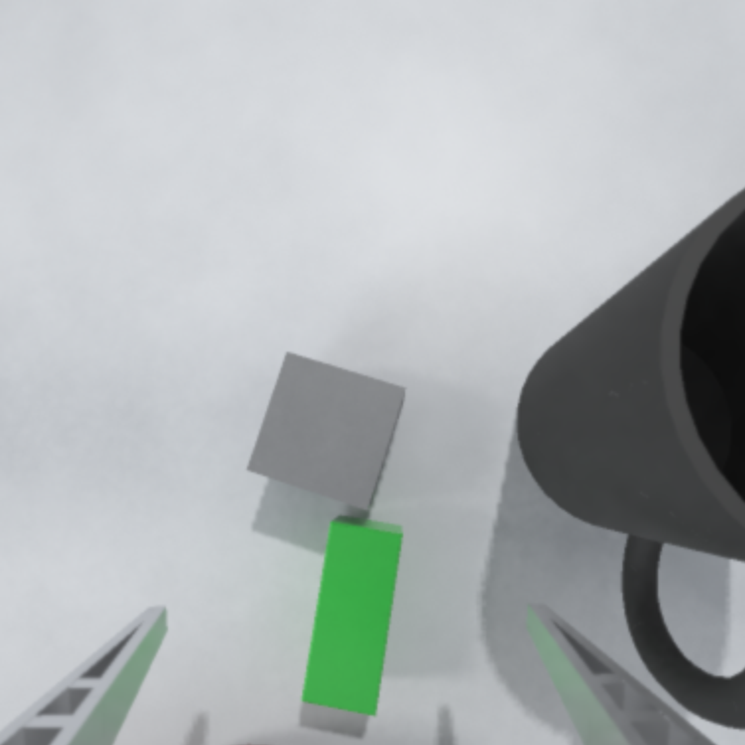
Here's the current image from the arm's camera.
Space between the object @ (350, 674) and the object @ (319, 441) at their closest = 0.5 cm
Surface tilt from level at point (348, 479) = 0 deg
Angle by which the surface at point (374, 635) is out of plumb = 89 deg
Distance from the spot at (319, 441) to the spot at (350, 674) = 6.9 cm
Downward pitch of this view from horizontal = 80 deg
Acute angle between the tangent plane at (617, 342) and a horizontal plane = 90 deg
